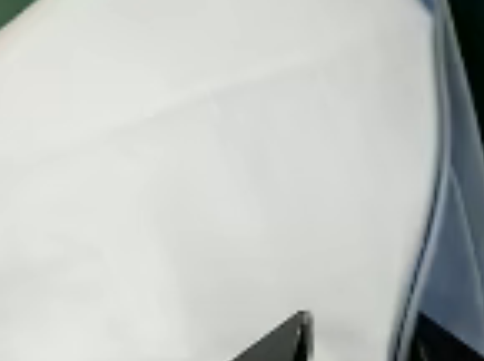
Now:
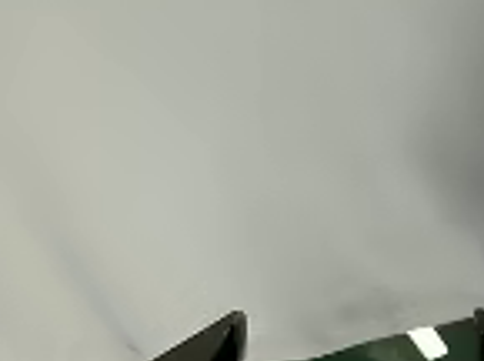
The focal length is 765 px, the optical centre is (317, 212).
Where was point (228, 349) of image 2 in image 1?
on the gripper
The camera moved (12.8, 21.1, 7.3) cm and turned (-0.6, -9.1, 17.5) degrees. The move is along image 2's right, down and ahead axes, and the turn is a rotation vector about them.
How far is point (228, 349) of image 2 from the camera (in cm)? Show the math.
In image 1: it moves with the camera, so can't triangulate
Depth by eye ≈ 18.4 cm
